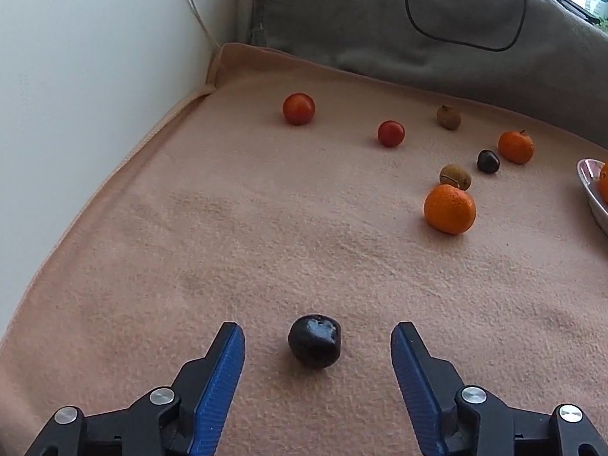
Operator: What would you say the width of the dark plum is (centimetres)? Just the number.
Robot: 2.3
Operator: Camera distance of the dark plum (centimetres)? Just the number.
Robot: 14.3
